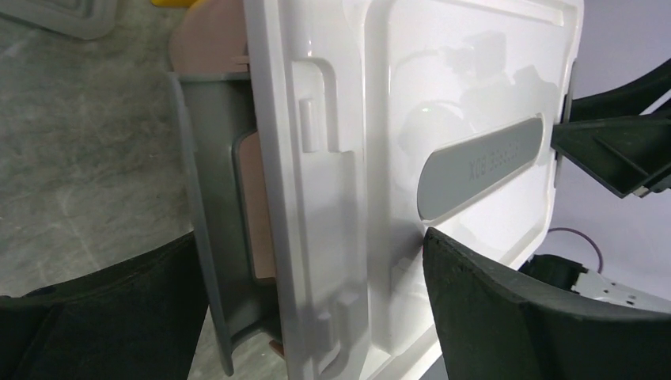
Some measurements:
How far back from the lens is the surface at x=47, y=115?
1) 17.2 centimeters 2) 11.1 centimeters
1)
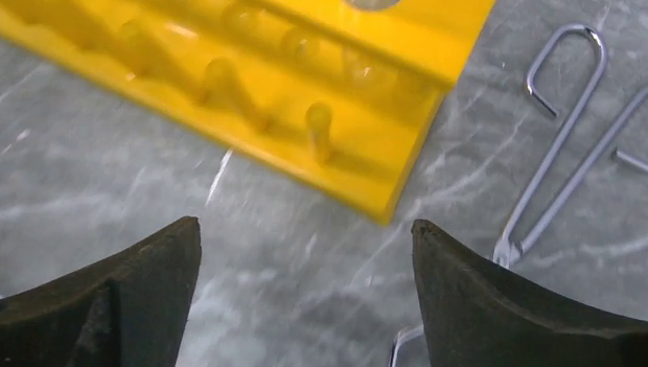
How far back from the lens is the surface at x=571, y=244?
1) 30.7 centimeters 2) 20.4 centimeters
2)
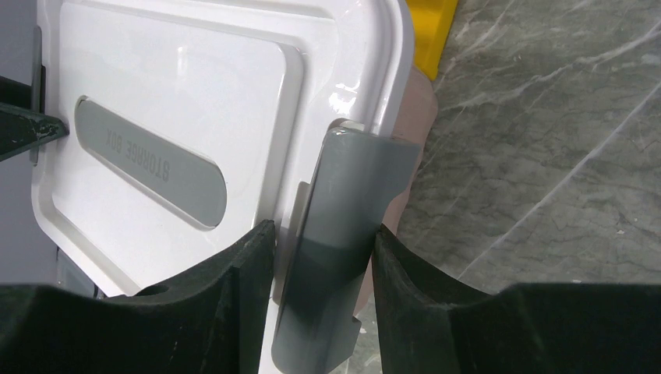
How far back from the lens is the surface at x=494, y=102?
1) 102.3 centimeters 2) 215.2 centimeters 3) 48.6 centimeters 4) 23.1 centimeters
4)
